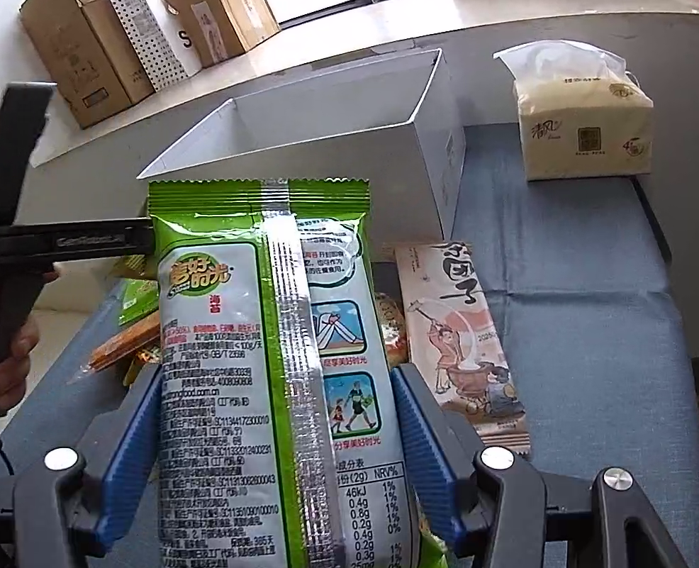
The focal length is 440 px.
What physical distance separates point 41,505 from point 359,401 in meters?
0.077

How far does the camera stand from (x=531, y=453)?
0.210m

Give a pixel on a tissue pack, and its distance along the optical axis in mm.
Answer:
(582,132), 335 mm

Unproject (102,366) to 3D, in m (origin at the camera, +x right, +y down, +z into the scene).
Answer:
(-0.213, 0.076, 0.334)

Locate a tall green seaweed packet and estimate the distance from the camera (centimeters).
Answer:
(256, 310), 11.5 centimeters

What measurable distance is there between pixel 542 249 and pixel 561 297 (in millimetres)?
54

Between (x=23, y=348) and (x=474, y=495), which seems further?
(x=23, y=348)

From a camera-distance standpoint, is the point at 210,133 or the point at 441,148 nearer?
the point at 441,148

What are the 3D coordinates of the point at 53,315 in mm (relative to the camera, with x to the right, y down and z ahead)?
(-834, 103, 1033)

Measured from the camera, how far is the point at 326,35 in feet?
2.151

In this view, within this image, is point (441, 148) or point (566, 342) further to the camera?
point (441, 148)

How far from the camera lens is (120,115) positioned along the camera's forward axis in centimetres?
81.5

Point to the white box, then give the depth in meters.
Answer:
(320, 154), 0.311 meters

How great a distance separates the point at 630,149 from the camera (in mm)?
327

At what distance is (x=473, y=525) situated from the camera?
0.067 meters

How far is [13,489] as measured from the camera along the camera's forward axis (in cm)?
5.9

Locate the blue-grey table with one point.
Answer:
[568,281]

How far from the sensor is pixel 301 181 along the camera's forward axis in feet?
0.500

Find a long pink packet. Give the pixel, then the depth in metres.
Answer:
(461, 331), 0.260 metres

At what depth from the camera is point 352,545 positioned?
0.286ft

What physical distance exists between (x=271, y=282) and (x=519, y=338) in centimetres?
20.3

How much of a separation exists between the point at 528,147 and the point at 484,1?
1.135ft
